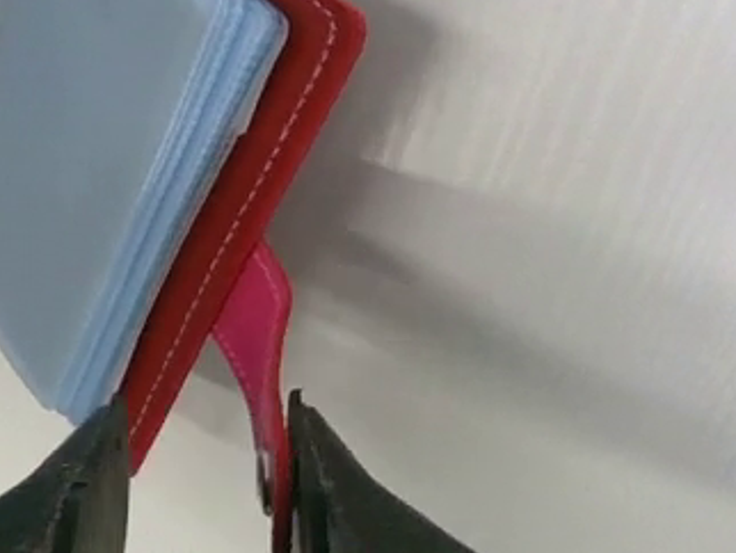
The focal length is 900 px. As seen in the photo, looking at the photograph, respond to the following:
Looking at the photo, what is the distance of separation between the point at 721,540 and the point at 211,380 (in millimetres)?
108

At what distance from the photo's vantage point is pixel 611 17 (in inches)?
6.08

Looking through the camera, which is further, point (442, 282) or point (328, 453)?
point (442, 282)

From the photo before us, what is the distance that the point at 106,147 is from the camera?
159 mm

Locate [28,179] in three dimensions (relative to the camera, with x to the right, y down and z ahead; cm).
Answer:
(-6.8, -2.0, 17.3)

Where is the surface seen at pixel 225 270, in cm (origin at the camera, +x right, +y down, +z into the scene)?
(-2.6, -0.1, 16.3)

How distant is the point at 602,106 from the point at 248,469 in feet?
0.361

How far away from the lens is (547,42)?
0.158 metres

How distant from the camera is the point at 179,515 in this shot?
0.218 metres

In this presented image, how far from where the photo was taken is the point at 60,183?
0.549 feet

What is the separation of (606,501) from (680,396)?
1.05 inches

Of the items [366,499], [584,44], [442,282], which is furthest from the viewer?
[442,282]

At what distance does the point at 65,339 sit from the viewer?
17.1 centimetres

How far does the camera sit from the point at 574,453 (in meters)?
0.181

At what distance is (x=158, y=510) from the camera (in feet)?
0.718

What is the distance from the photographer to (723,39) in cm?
15.1

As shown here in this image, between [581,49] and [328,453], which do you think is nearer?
[328,453]

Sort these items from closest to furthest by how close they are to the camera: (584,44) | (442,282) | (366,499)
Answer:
(366,499), (584,44), (442,282)

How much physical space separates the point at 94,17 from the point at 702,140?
0.107m

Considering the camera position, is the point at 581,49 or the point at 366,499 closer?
the point at 366,499

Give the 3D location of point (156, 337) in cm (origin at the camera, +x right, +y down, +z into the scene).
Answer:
(-4.1, 1.2, 16.9)

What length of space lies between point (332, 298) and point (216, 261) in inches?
1.25
